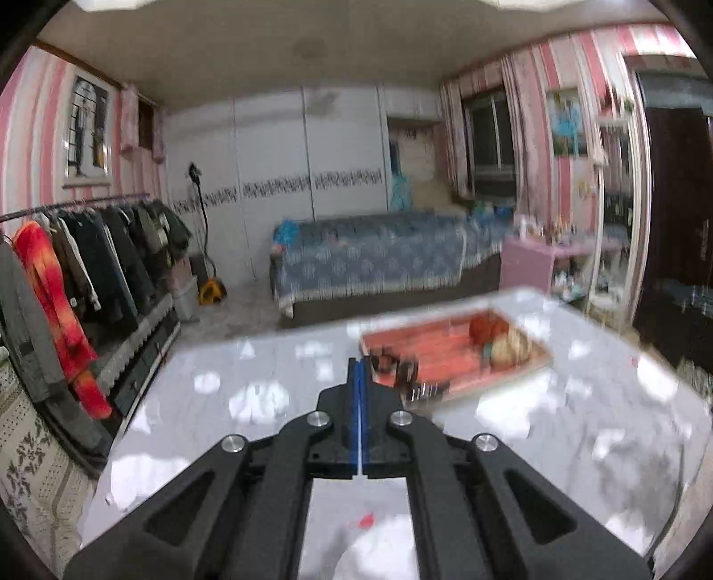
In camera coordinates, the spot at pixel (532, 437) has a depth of 293 millimetres.
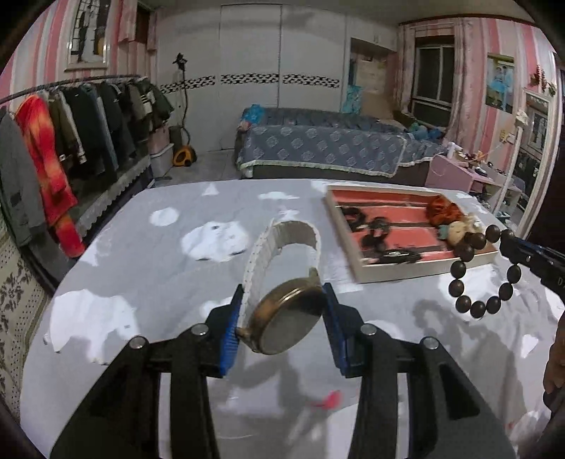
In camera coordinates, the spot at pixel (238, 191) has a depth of 476 millimetres.
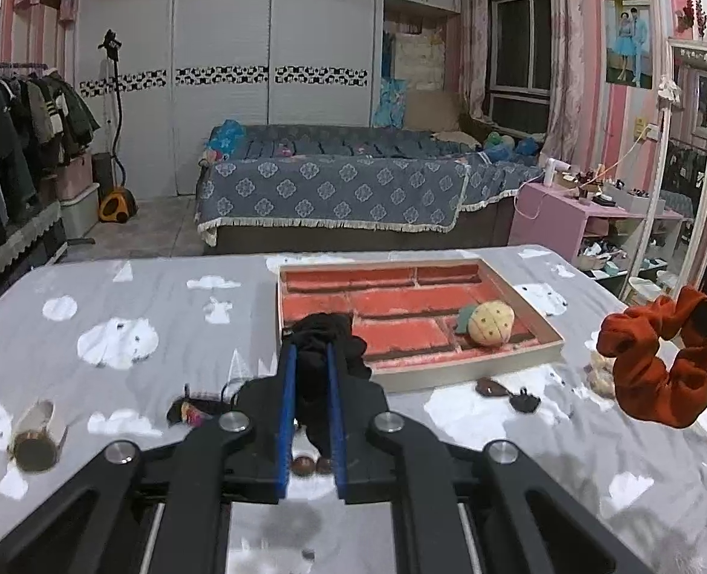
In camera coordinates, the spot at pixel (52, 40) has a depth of 1870 millimetres.
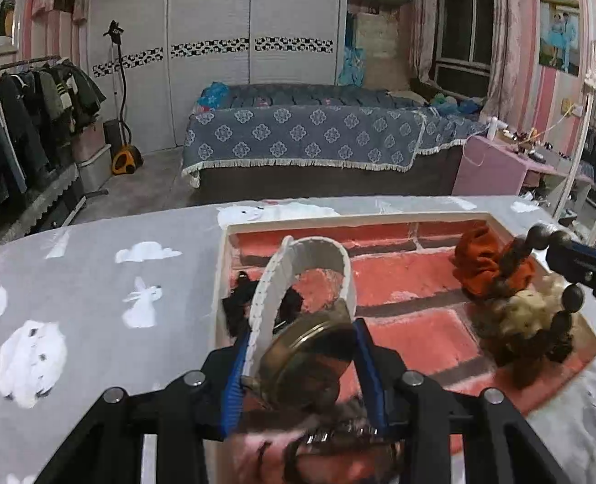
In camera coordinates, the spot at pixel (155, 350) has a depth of 191 millimetres.
